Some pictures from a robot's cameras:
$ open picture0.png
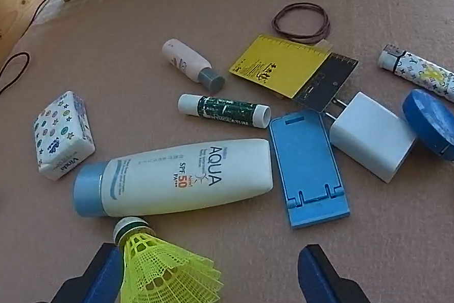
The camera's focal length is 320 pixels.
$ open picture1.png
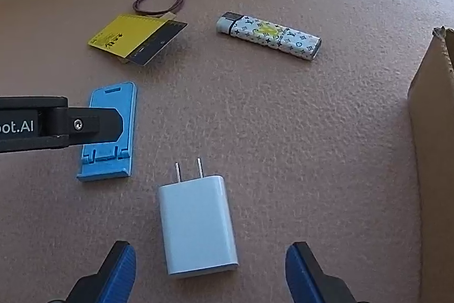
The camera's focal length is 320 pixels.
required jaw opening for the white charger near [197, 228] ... 35 millimeters
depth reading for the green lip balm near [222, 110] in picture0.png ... 217 millimeters
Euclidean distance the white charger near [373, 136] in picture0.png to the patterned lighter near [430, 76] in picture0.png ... 75 millimeters
